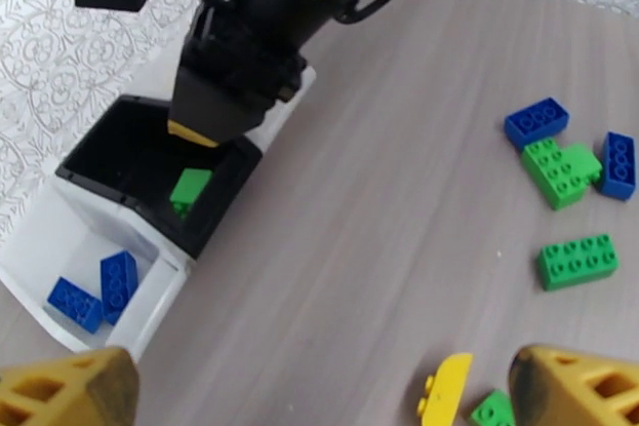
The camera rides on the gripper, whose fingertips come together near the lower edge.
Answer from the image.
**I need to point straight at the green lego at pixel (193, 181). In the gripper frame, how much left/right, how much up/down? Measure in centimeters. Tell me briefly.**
Move the gripper 11.4 centimeters left and 10.2 centimeters down.

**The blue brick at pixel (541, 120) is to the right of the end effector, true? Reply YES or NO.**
YES

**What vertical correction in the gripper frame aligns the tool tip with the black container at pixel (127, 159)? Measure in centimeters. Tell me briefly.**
Go 11.4 centimeters down.

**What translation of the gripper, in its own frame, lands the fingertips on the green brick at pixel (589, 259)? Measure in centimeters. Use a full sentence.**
The gripper should go 20.6 centimeters right, 9.8 centimeters down and 14.7 centimeters forward.

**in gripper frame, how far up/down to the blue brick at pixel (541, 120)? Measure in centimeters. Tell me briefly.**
Move 4.3 centimeters down.

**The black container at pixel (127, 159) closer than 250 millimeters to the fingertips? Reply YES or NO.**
NO

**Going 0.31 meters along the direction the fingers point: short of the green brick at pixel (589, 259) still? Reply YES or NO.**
NO

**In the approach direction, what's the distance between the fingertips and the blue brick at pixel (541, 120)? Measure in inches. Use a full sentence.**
Counting only the direction the gripper points, the blue brick at pixel (541, 120) is ahead of the jaw tips by 11.5 inches.

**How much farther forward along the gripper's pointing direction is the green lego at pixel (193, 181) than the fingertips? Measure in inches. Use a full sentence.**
Only counting the approach direction, the green lego at pixel (193, 181) is forward of the fingertip plane by 11.1 inches.

